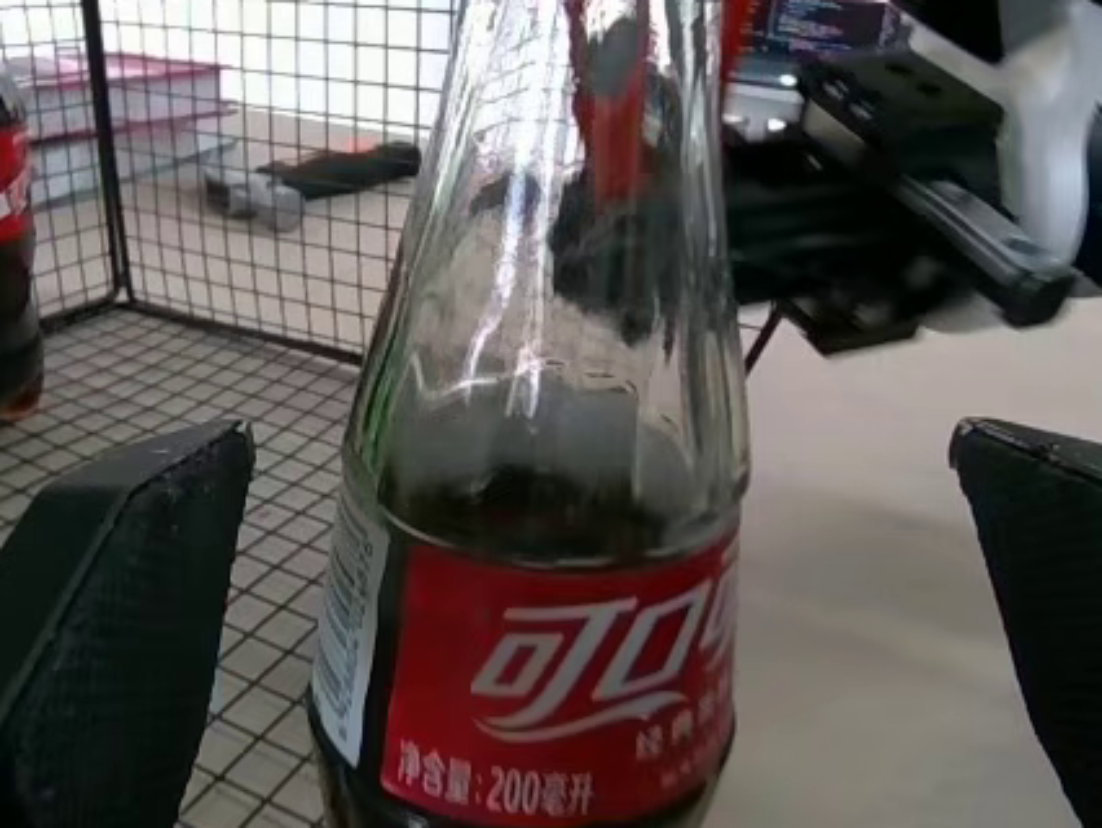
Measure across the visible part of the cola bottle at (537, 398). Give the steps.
True size ~ 4.4 cm
Edge pixels: (361, 388), (743, 410)
Apparent size = sqrt((743 - 361)**2 + (410 - 388)**2) = 383 px
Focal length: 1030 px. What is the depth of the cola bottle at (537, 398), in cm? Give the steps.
Distance from the camera = focal length * true size / apparent size = 1030 * 4.4 / 383 = 11.8 cm
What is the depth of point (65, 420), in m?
0.35
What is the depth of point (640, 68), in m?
0.11
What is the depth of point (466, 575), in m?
0.11
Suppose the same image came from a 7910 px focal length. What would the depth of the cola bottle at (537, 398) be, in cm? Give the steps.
Distance from the camera = focal length * true size / apparent size = 7910 * 4.4 / 383 = 90.9 cm
